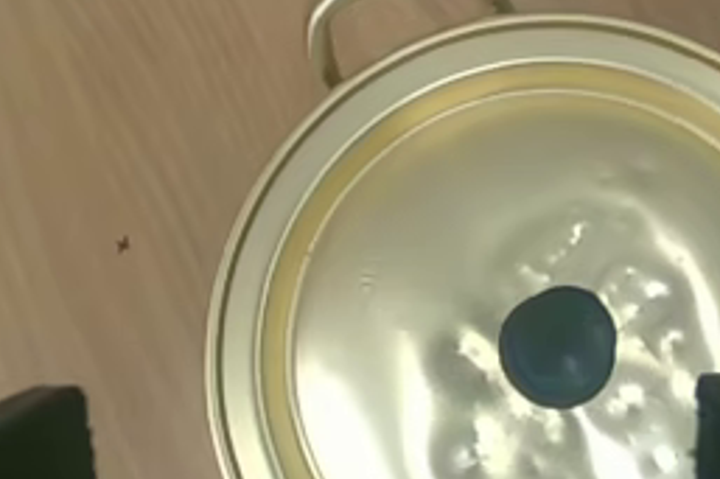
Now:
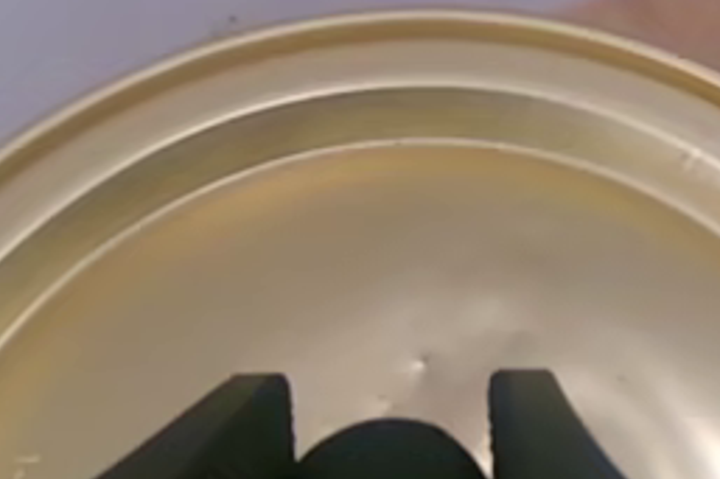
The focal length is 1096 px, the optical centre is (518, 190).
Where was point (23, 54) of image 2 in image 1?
out of view
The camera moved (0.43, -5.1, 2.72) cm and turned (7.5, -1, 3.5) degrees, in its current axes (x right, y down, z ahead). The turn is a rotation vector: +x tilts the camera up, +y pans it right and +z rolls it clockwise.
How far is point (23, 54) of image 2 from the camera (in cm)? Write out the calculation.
Same point in image 1: out of view, so can't triangulate
Estimated depth ~ 27.1 cm
